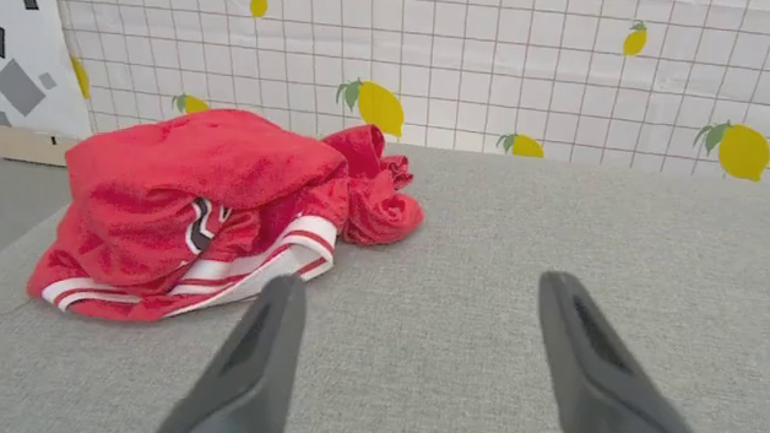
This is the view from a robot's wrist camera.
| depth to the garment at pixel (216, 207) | 28.4 centimetres |
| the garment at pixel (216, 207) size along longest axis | 21.8 centimetres |
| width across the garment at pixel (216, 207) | 9.6 centimetres |
